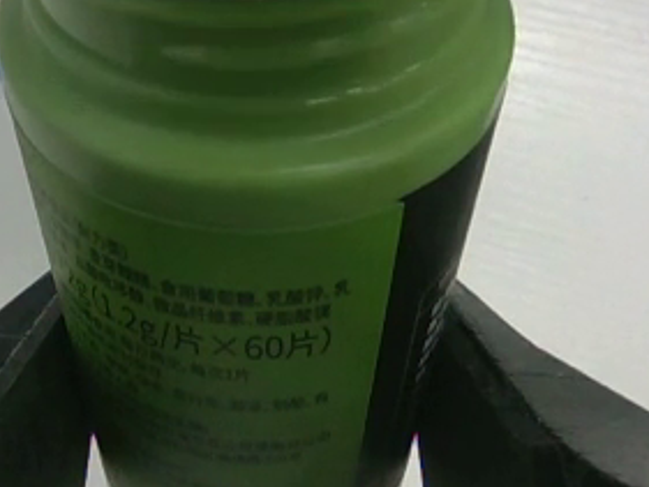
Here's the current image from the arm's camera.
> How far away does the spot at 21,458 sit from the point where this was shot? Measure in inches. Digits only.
3.8
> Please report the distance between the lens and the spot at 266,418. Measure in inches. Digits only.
3.7
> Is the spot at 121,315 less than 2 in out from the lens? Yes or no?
No
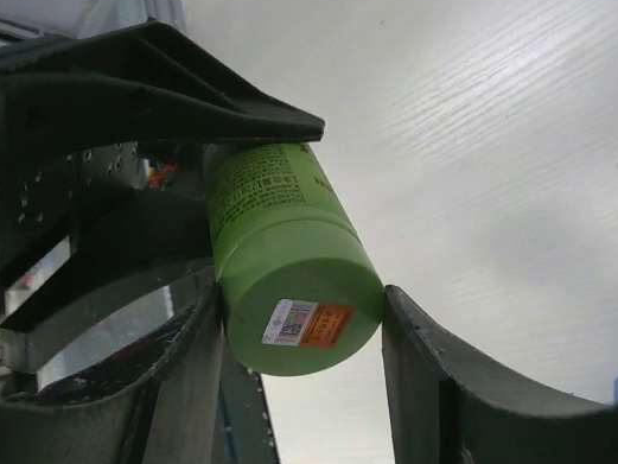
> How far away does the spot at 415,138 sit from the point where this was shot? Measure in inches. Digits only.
12.2
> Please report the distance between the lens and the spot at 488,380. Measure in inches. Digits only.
3.0
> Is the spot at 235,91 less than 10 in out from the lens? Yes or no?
Yes
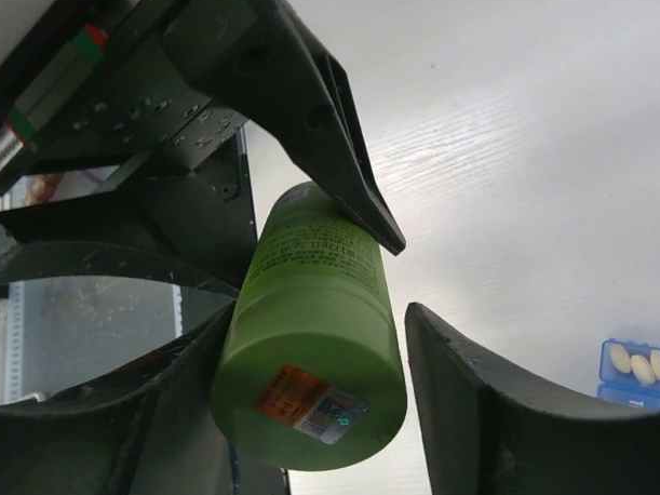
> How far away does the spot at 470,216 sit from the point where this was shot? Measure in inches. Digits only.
13.5
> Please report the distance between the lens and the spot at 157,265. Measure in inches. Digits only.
5.4
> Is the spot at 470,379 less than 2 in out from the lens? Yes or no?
No
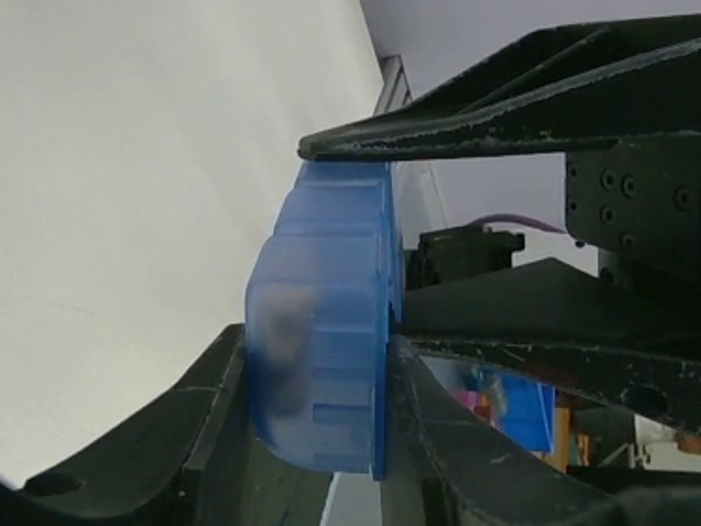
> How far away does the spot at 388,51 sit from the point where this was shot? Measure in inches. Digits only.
32.0
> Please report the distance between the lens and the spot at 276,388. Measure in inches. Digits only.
4.8
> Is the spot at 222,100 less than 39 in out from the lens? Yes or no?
Yes
